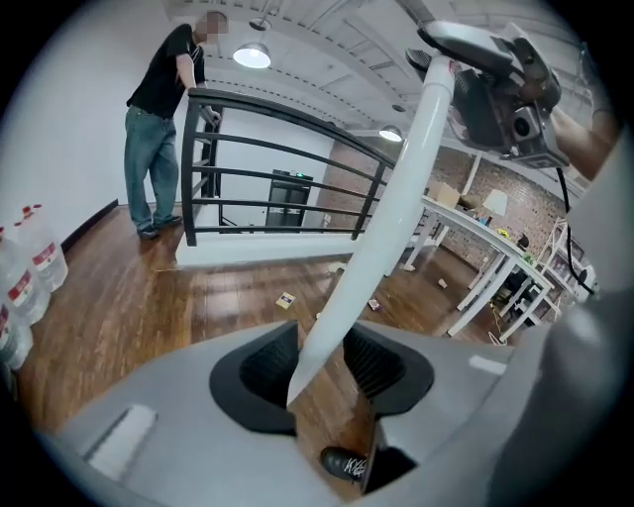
Is the spot at (305, 245) or the spot at (321, 192) the nearer one?
the spot at (305, 245)
What's the camera depth reading for the spot at (319, 270), in m?
about 1.12 m
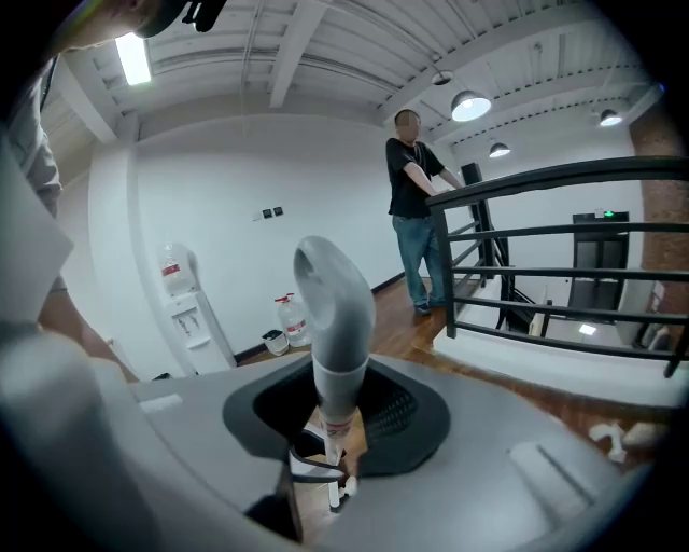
Is the spot at (352, 155) or the spot at (271, 174) the nearer one?
the spot at (271, 174)
What's the camera depth reading for the spot at (191, 317), in m?
about 1.04 m
